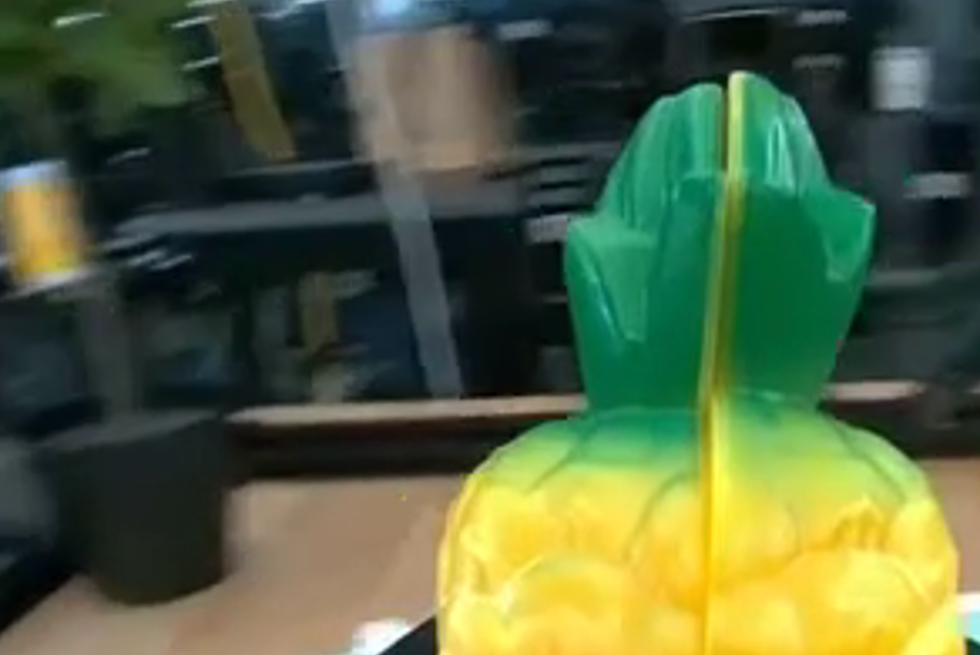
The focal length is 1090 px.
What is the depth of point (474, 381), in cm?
108.6
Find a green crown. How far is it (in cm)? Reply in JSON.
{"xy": [776, 287], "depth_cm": 8.0}
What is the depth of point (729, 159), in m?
0.080
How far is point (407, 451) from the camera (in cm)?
76.3
